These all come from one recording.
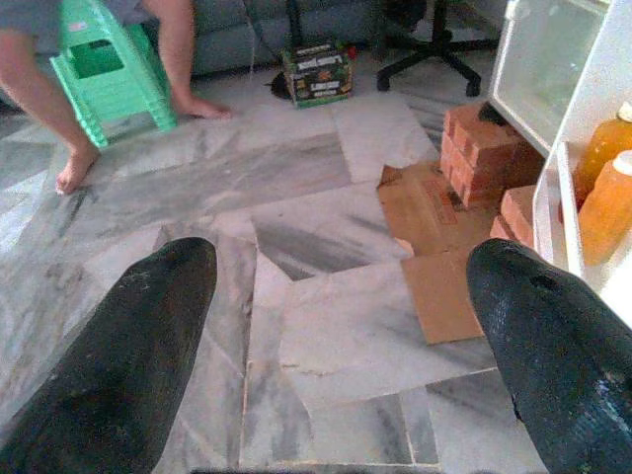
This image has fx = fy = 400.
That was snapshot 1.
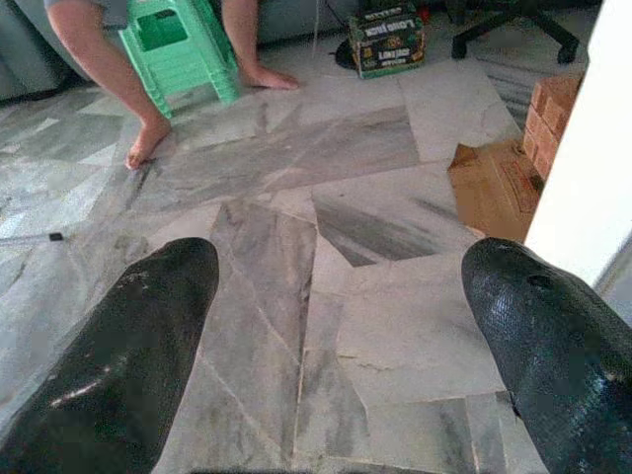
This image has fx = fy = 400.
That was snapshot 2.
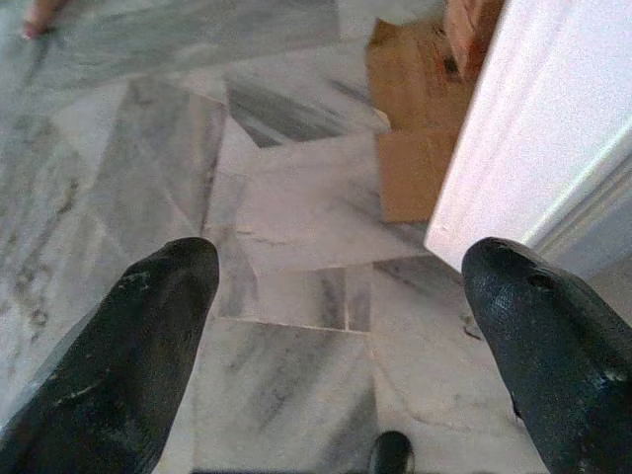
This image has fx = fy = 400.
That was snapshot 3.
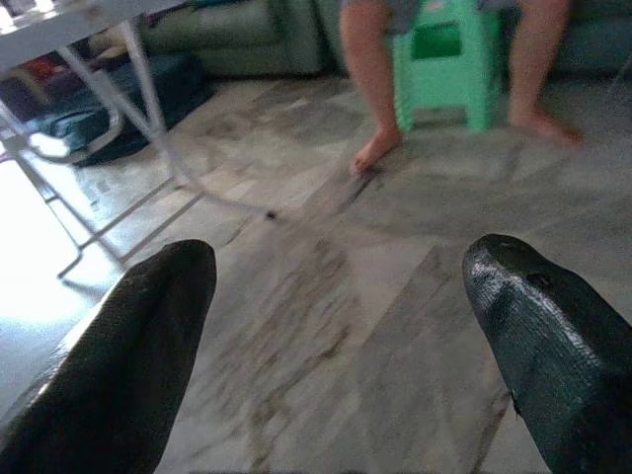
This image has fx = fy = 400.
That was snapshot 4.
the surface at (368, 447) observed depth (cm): 72.3
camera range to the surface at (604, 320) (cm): 6.2
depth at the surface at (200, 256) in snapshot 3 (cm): 9.2
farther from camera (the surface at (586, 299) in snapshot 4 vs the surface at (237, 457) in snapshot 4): surface at (237, 457) in snapshot 4
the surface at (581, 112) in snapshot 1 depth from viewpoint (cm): 53.6
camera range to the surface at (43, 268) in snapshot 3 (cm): 88.9
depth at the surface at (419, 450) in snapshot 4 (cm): 69.7
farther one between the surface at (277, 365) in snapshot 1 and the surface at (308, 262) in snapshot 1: surface at (308, 262) in snapshot 1
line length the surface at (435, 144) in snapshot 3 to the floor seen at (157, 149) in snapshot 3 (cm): 66.1
